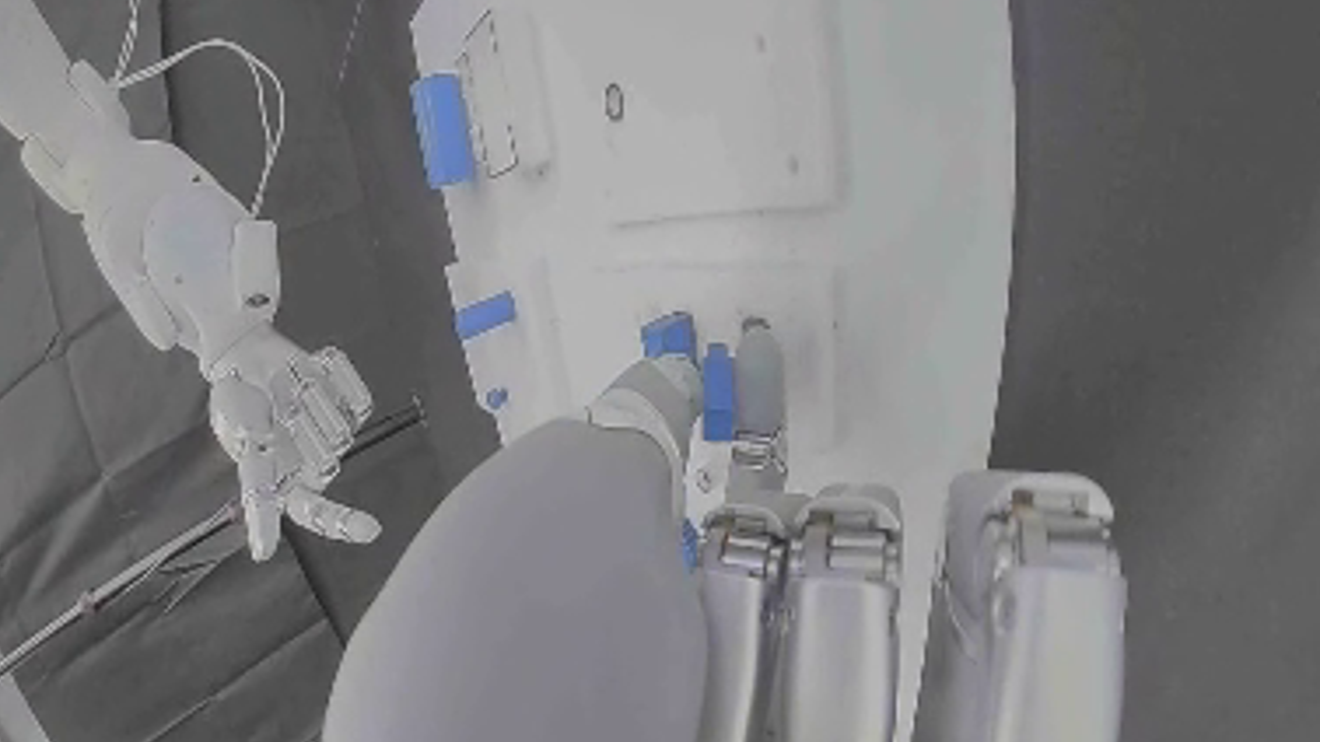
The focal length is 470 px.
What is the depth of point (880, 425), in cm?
14.2
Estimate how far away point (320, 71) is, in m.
0.828
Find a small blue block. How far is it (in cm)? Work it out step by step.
Pixel: (439, 99)
Edges: (432, 74), (455, 184)
Apparent size = √((455 − 432)² + (184 − 74)²) = 112 px
Physical size ≈ 6.4 cm
Depth = focal length × physical size / apparent size = 470 × 6.4 / 112 = 26.9 cm
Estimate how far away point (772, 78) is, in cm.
12.2
